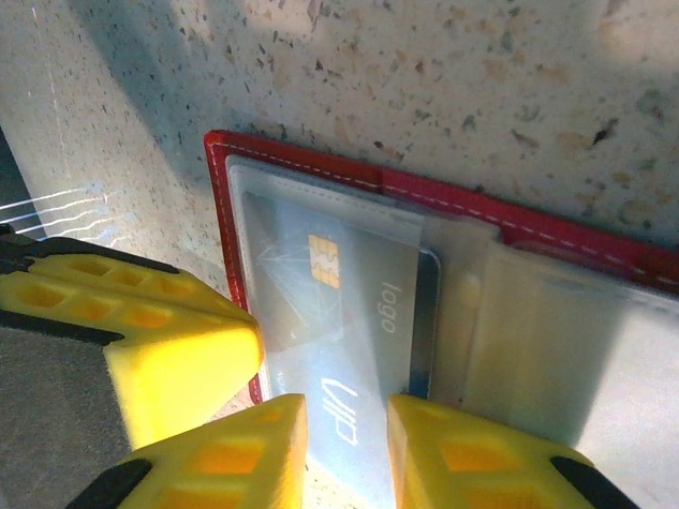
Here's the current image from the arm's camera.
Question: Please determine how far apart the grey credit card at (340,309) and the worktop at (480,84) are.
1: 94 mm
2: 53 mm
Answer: 2

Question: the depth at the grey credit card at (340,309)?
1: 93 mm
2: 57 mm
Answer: 1

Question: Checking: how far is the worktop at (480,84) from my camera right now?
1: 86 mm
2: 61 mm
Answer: 2

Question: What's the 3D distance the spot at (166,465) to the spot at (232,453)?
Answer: 12 mm.

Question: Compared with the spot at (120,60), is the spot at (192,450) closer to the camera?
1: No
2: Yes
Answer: 2

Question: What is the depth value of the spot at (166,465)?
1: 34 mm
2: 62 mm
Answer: 2

